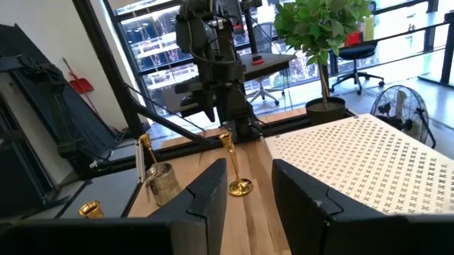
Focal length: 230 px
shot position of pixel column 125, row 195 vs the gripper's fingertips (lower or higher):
lower
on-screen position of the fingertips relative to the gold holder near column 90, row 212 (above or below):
above
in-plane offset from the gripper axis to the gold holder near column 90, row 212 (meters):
left 0.228 and down 0.188
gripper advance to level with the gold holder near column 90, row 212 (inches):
7.3
